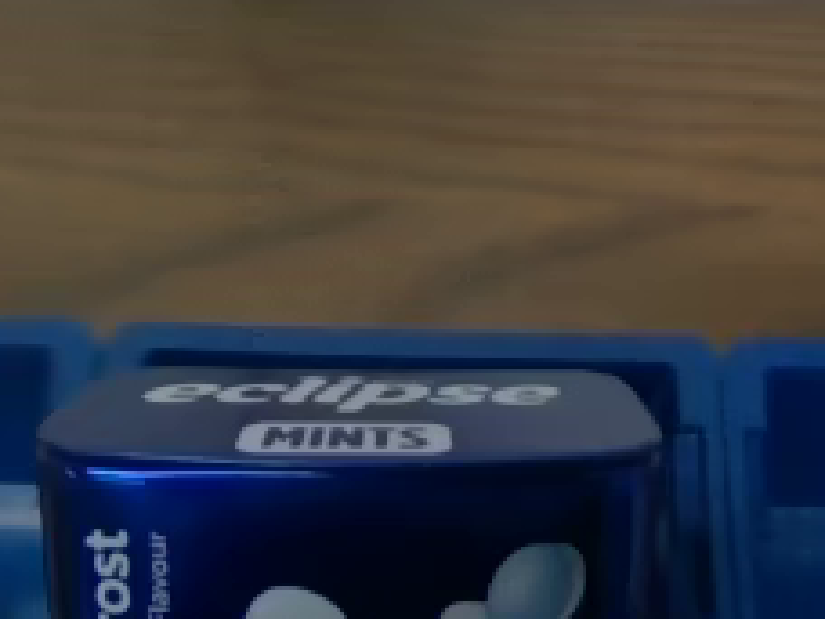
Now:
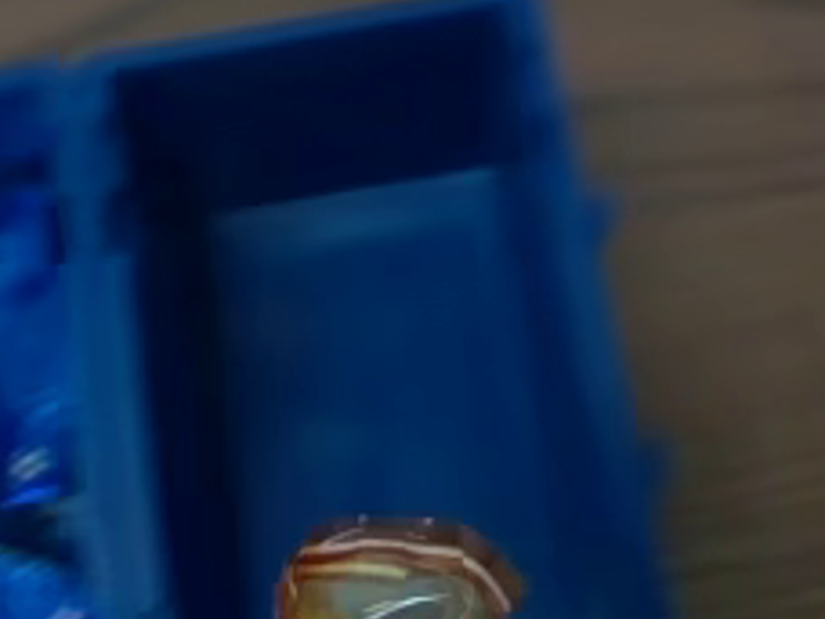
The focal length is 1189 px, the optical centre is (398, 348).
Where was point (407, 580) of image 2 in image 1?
moved
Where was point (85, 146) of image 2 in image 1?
[730, 461]
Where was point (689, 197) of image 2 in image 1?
out of view
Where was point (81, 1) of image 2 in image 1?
[557, 208]
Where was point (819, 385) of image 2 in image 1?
out of view
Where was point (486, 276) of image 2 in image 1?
out of view
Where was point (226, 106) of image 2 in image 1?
out of view
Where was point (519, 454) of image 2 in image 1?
out of view
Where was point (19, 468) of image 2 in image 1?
out of view
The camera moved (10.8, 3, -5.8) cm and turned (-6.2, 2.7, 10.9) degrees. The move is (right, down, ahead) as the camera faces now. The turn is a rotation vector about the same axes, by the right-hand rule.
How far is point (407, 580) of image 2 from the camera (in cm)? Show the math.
In image 1: it moved, so can't triangulate
Estimated depth ≈ 8.8 cm
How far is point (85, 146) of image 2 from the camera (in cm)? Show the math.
In image 1: (730, 461)
Lens distortion: small
Without the rotation = (730, 461) rotated by (6.2, -2.7, -10.9) degrees = (673, 274)
Disparity in x = 673 - 85 = 588 px
Pixels from centre = 673 - 398 = 275 px
Depth = (focal length * move right - pixels from centre * move ahead) / disparity = (1189 * 10.8 - 275 * (-5.8)) / 588 = (12841.2 - (-1595)) / 588 = 14436.2 / 588 = 24.6 cm
